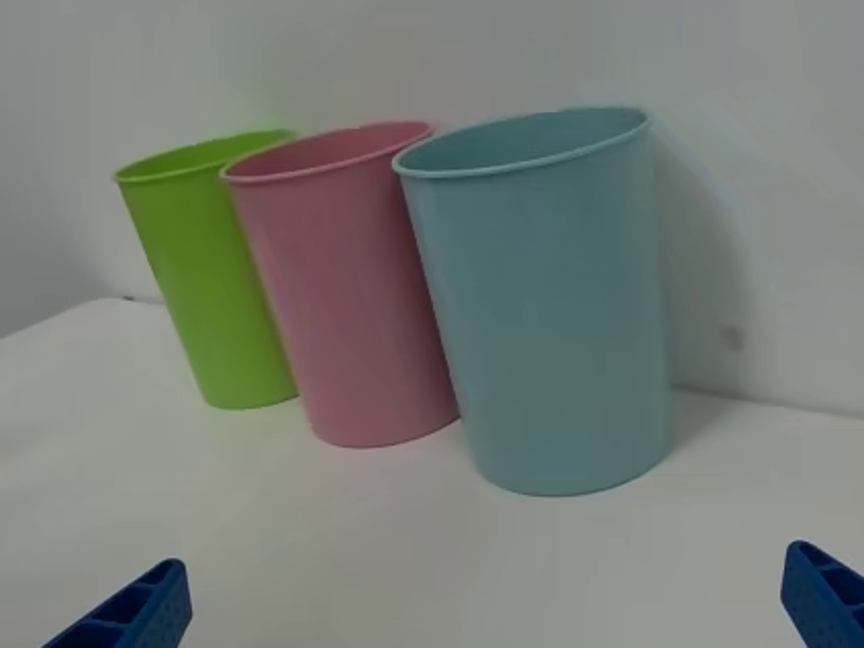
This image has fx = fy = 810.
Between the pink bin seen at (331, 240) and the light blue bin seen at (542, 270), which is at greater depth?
pink bin

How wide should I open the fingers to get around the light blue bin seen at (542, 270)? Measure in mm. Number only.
141

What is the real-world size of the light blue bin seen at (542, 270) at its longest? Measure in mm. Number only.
265

